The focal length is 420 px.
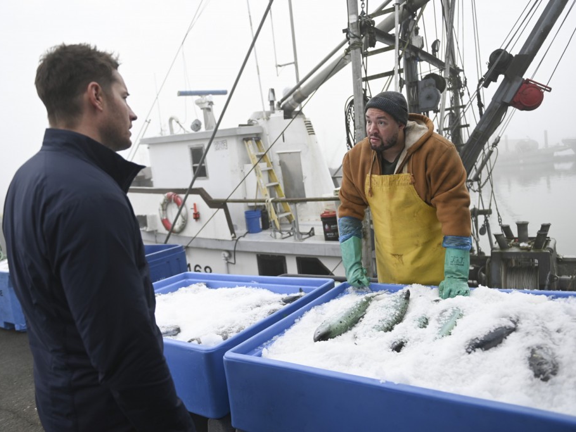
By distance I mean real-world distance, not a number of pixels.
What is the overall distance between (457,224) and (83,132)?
1.85m

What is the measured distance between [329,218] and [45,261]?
5.50 m

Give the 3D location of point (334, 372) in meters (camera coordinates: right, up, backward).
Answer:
(0.14, -0.48, -1.30)

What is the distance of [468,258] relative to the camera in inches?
87.7

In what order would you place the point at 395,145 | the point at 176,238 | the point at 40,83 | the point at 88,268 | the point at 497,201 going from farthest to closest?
the point at 176,238 → the point at 497,201 → the point at 395,145 → the point at 40,83 → the point at 88,268

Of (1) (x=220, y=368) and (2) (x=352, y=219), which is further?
(2) (x=352, y=219)

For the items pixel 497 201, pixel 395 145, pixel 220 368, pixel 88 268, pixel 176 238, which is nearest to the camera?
pixel 88 268

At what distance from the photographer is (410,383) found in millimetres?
1224

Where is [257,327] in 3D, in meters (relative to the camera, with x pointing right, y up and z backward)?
(-0.13, -0.48, -1.81)

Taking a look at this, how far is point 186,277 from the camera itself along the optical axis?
3.01 metres

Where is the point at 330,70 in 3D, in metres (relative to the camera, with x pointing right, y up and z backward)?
(0.59, 2.02, -5.84)

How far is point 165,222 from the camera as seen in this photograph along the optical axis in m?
8.32

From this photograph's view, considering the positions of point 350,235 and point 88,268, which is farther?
point 350,235

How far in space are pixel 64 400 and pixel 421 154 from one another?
2008mm

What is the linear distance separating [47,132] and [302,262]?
583 centimetres

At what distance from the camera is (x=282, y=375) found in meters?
1.38

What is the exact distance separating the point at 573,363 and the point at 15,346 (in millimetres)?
5138

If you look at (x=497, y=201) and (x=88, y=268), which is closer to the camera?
(x=88, y=268)

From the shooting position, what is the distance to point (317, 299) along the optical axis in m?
2.12

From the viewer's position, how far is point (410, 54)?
5000 millimetres

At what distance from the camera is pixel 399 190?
2.46 metres

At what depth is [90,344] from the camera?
40.4 inches

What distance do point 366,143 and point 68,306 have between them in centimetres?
194
